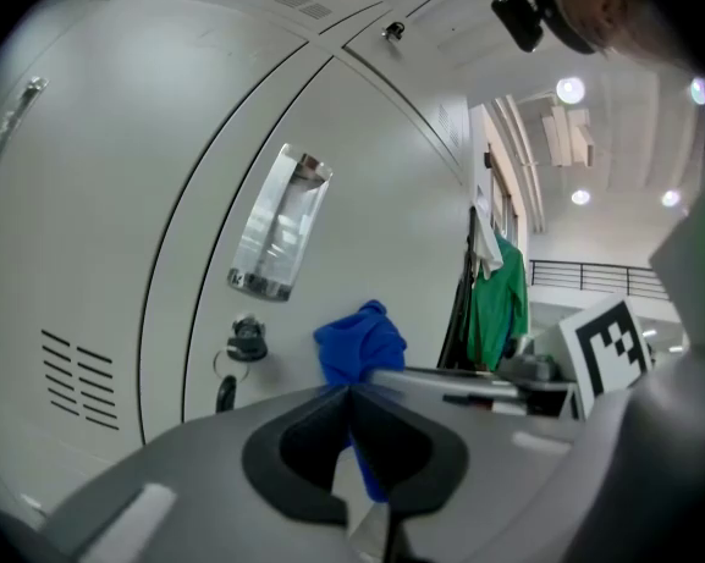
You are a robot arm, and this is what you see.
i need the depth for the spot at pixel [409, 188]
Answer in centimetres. 19.2
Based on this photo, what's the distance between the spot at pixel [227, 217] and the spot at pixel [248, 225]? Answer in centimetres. 1.4
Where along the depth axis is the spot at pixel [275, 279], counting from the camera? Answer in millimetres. 117
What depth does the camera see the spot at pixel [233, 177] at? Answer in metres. 0.097
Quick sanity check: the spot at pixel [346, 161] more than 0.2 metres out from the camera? no
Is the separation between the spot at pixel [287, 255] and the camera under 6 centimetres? no
